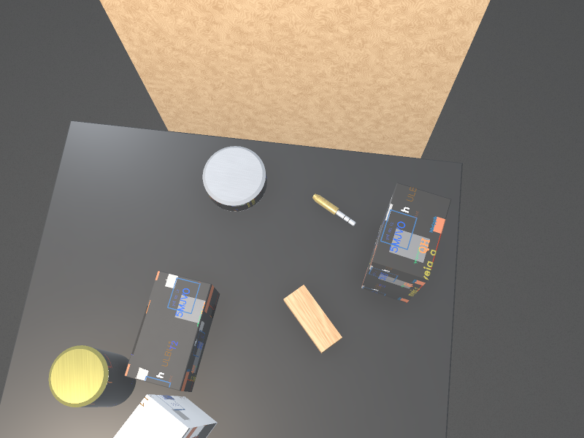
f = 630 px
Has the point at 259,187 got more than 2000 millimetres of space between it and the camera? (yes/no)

No

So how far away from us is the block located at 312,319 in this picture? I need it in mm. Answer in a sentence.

The range from the camera to the block located at 312,319 is 796 millimetres.

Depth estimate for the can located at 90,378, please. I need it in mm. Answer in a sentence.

From where the picture was taken, the can located at 90,378 is about 682 millimetres away.

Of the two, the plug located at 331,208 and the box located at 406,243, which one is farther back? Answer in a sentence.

Measured from the camera, the farther of the plug located at 331,208 and the box located at 406,243 is the plug.

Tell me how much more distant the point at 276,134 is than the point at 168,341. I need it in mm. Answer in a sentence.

The distance from the camera to the point at 276,134 exceeds that to the point at 168,341 by 660 millimetres.

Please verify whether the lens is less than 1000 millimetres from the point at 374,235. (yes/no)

Yes

